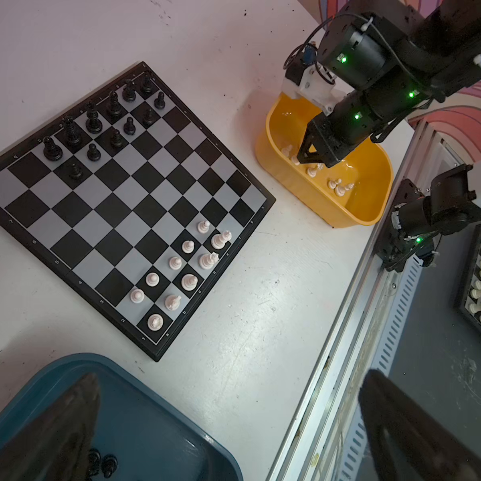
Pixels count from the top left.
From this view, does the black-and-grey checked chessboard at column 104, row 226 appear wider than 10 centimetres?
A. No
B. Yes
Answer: B
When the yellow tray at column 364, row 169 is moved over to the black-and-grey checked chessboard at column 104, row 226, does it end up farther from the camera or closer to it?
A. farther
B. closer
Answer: B
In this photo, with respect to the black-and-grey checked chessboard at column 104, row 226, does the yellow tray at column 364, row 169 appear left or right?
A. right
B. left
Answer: A
